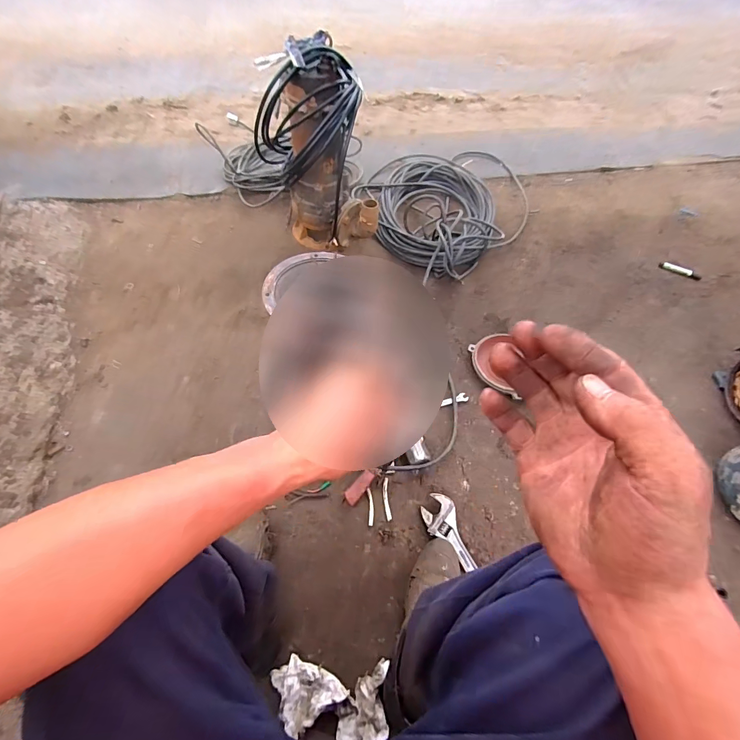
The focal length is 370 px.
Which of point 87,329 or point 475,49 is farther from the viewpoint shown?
point 475,49

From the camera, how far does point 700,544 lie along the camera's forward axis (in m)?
0.161

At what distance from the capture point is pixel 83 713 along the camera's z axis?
25.1 centimetres

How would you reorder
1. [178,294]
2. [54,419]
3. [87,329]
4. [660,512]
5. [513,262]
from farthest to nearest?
1. [513,262]
2. [178,294]
3. [87,329]
4. [54,419]
5. [660,512]

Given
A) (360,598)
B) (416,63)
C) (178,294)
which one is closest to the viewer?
(360,598)

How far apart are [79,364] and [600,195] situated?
1.756m

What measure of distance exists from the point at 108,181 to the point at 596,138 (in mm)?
1950

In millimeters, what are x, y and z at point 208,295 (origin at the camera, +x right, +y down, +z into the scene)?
(-460, -211, 1063)

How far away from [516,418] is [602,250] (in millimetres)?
1278

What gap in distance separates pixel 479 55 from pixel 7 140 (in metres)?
2.204

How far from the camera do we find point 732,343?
1.070 meters

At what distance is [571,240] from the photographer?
4.140 ft

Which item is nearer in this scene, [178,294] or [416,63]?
[178,294]

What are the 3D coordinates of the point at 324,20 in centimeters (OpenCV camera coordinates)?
(-25.0, -191.7, 205.3)

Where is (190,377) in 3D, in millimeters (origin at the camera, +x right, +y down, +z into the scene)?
(-441, 20, 917)

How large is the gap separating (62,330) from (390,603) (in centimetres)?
99.4

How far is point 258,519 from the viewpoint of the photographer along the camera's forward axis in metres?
0.729

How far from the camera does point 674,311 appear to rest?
3.772 ft

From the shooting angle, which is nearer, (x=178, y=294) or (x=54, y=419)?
(x=54, y=419)

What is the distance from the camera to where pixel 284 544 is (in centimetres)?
72.7

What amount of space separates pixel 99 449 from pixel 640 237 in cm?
173.1

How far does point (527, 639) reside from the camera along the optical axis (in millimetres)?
300

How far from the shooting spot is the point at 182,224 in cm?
119.5
